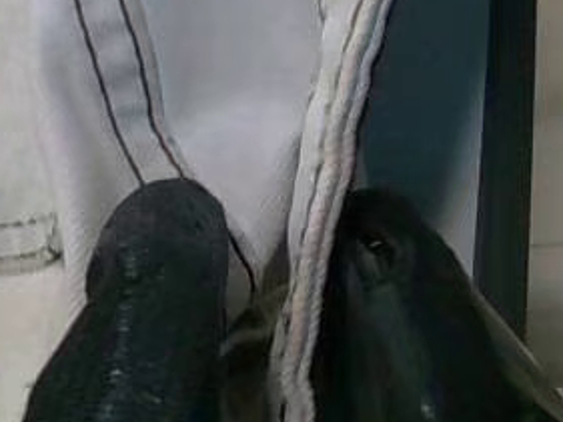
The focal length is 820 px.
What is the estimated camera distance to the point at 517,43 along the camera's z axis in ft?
0.47

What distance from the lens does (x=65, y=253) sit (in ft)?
0.34

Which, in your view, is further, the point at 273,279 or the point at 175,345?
the point at 273,279

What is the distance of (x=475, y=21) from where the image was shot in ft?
0.46

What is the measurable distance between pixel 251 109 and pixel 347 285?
0.04 m

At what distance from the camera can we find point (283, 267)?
9.0cm

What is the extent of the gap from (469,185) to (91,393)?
0.08 metres

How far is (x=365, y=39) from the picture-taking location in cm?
8.7

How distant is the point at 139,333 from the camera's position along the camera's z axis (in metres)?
0.07

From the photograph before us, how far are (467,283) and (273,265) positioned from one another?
2.3cm

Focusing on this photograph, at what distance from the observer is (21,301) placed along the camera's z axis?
108 mm

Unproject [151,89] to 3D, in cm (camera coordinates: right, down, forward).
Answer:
(-1.8, -1.7, 11.1)

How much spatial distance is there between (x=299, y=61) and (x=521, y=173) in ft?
0.15

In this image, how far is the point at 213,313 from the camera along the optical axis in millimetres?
71

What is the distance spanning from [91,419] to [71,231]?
0.150 feet

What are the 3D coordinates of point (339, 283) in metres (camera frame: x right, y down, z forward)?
(0.005, 0.007, 0.079)

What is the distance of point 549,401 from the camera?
0.07 metres

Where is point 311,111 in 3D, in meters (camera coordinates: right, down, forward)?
(0.003, -0.011, 0.088)
